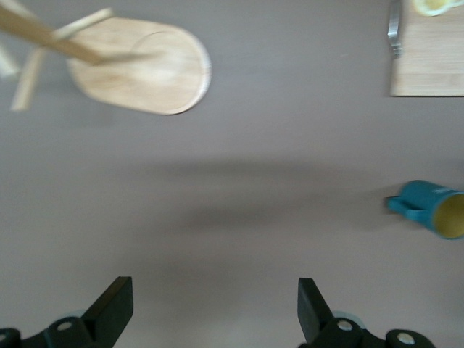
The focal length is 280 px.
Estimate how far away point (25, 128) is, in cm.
47.1
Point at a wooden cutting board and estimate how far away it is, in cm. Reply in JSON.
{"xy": [429, 69], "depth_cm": 45.9}
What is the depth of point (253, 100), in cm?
47.5
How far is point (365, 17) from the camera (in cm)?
45.2
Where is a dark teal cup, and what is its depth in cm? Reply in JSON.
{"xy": [428, 203], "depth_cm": 45.0}
